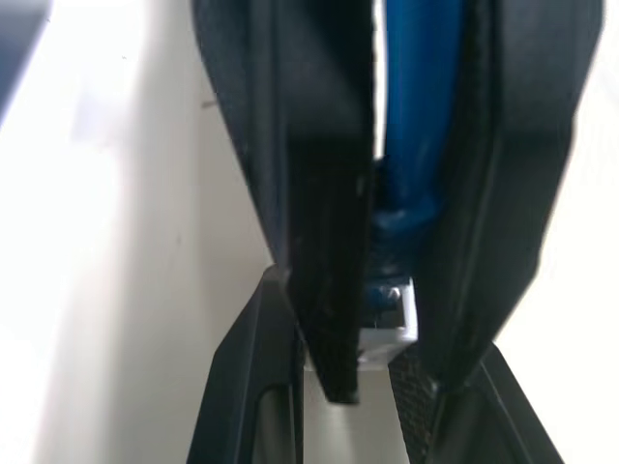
**Give the 3D distance separating the spot at (411, 250) and the white coupler near (388, 324). A rough figure will do. Spell it out.**
two centimetres

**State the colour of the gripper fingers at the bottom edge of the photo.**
The gripper fingers are black.

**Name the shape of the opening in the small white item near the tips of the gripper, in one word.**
Square

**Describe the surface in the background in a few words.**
A plain, pale, brightly lit surface

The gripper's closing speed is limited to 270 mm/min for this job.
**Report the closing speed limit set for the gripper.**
The closing speed limit is 270 mm/min.

**Would the white coupler near (388, 324) be farther from the viewpoint than the spot at (143, 256)?**
no

